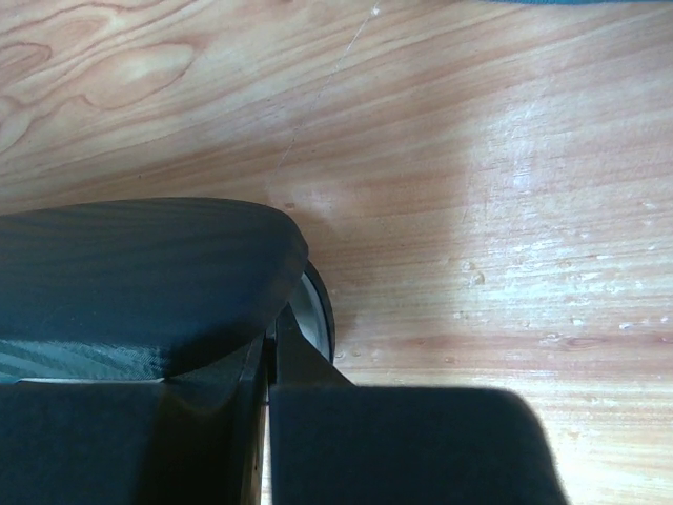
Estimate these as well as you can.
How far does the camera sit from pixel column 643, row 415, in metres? 0.145 metres or so.
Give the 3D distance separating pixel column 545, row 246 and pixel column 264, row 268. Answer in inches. Close to 3.1 inches.
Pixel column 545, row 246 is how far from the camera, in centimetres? About 13.1 centimetres from the camera.
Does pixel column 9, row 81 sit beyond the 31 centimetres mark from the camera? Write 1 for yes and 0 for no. 0
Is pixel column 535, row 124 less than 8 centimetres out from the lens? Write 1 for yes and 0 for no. 0
